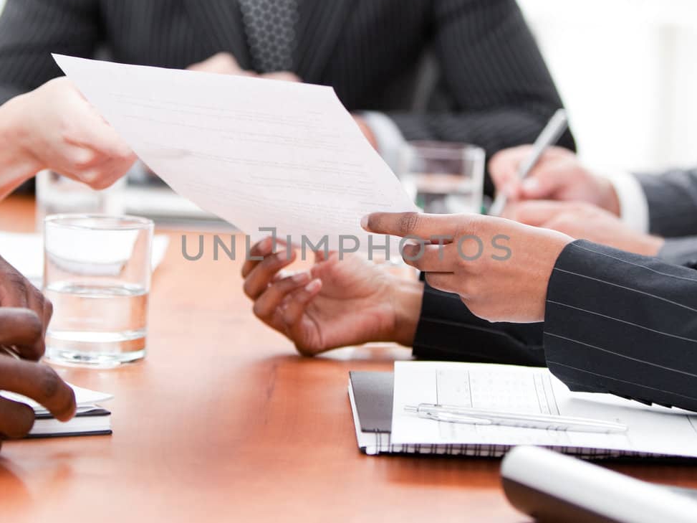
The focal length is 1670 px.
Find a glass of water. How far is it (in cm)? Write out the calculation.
Pixel: (97, 288)
Edges: (95, 366), (99, 214)
Apparent span = sqrt((99 - 95)^2 + (366 - 214)^2) = 152 px
Real span ≈ 10.0 cm
Distance = focal length * real span / apparent span = 1670 * 10.0 / 152 = 109.9 cm
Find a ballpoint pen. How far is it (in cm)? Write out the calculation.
Pixel: (511, 419)
Edges: (404, 407), (626, 428)
Apparent span = sqrt((626 - 404)^2 + (428 - 407)^2) = 223 px
Real span ≈ 12.7 cm
Distance = focal length * real span / apparent span = 1670 * 12.7 / 223 = 95.1 cm
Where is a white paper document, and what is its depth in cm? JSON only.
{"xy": [554, 402], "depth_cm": 100.1}
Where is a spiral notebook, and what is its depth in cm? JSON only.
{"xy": [380, 437], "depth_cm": 94.0}
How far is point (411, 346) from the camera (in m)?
1.190
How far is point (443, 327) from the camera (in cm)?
116.9
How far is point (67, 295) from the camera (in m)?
1.100
